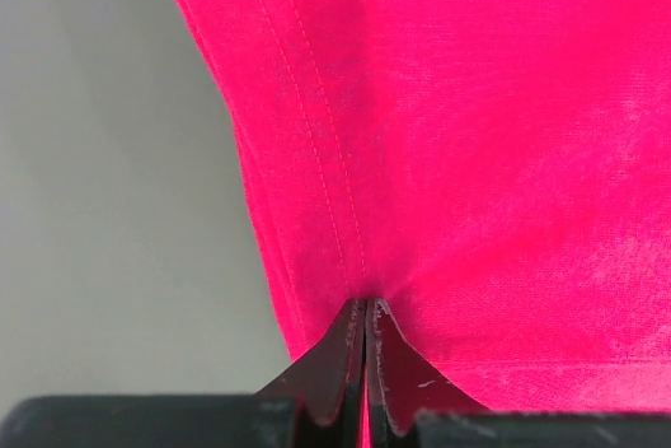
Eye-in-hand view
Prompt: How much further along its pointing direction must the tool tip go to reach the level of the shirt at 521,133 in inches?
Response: about 0.7 inches

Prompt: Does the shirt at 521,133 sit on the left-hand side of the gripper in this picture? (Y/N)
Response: N

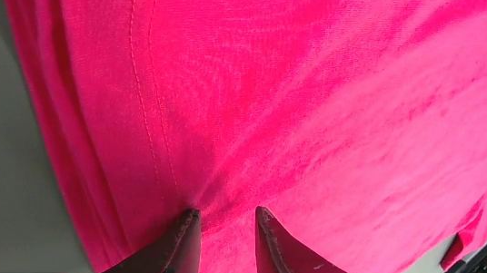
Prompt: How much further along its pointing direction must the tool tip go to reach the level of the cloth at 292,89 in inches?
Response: about 1.6 inches

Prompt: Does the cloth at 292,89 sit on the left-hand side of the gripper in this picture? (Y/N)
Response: N

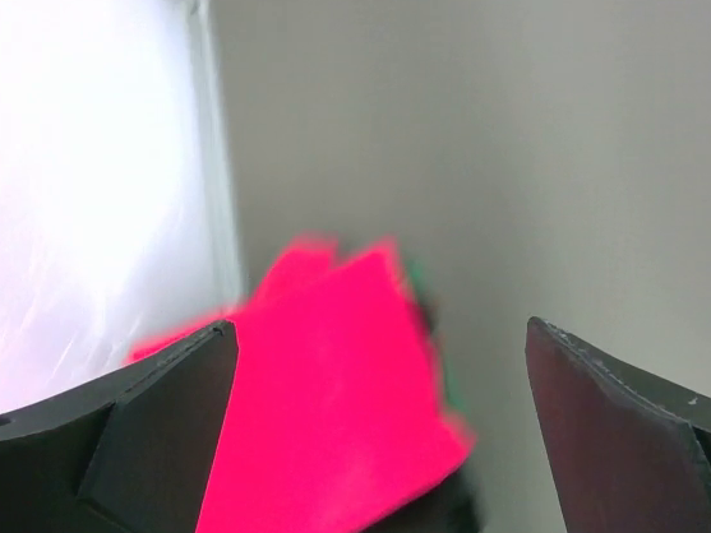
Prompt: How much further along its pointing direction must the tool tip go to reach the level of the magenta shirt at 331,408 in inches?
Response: about 2.6 inches

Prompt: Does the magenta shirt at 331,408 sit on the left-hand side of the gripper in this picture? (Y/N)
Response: Y

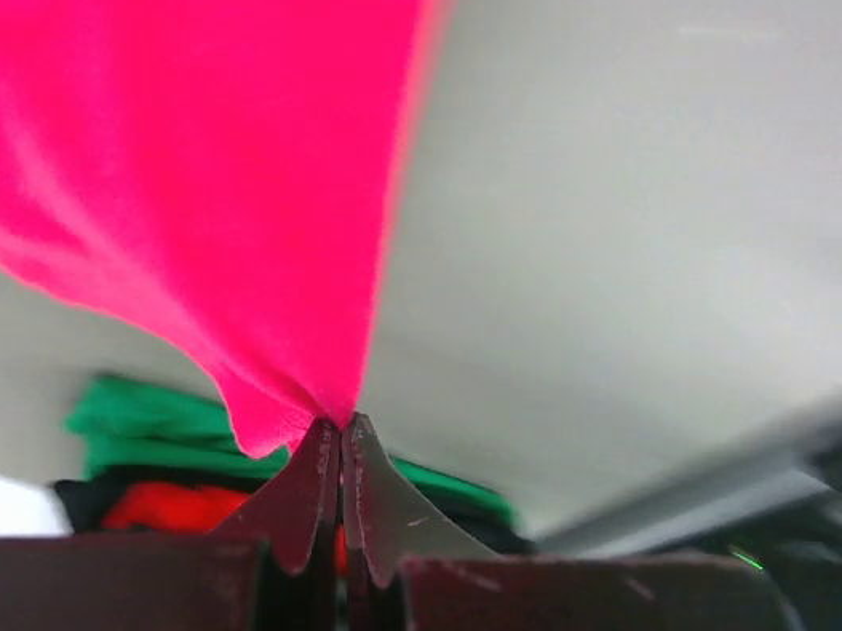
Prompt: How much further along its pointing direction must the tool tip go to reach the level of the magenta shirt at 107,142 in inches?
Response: about 2.4 inches

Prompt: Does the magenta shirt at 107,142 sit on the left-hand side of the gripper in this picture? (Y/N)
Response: Y

